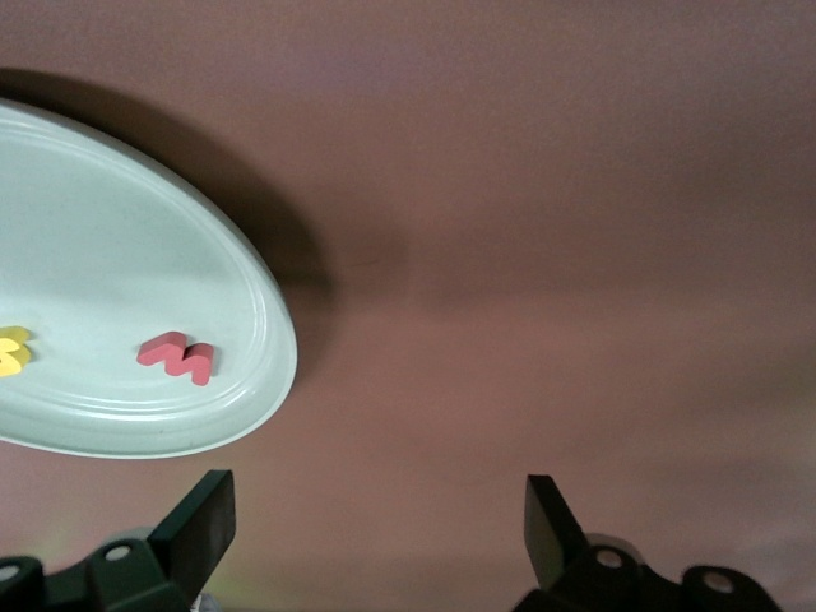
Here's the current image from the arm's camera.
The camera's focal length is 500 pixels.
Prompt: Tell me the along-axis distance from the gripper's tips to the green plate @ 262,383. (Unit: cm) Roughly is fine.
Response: 8 cm

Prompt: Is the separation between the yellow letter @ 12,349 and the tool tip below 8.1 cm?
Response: nope

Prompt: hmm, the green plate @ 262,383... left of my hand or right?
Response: left

